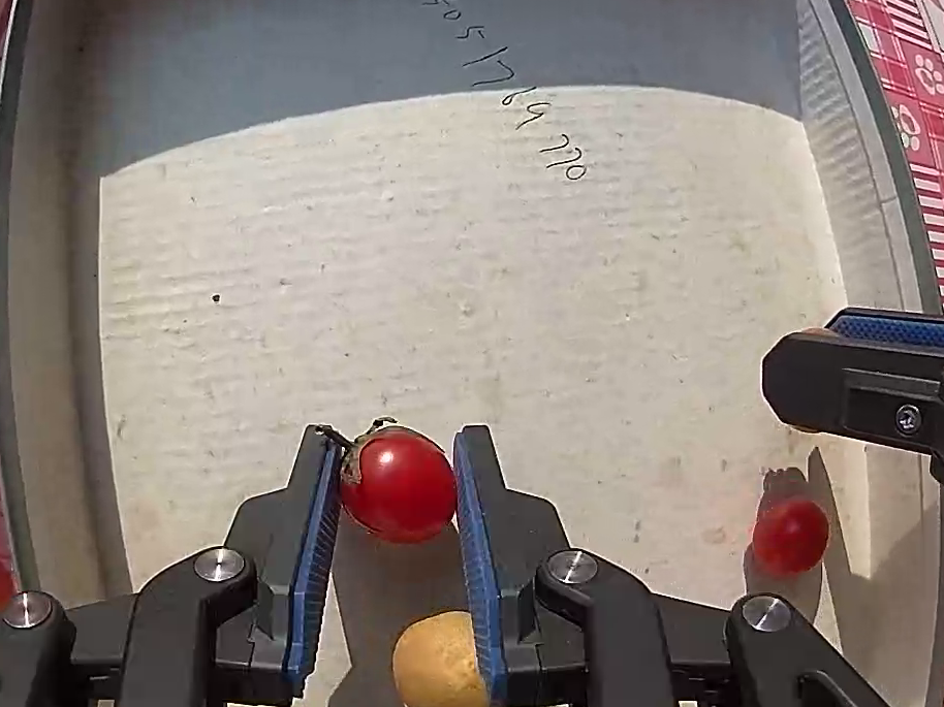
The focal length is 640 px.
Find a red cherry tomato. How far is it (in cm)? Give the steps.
Location: (394, 481)
Endpoints: (380, 537), (421, 434)
Span in the image = √((421 − 380)² + (537 − 434)²) = 111 px
Physical span ≈ 2.0 cm
Depth = focal length × physical span ÷ span in the image = 640 × 2.0 ÷ 111 = 11.5 cm
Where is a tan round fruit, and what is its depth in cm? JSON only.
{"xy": [434, 659], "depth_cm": 10.3}
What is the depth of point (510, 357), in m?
0.135
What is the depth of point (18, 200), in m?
0.108
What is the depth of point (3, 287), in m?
0.102
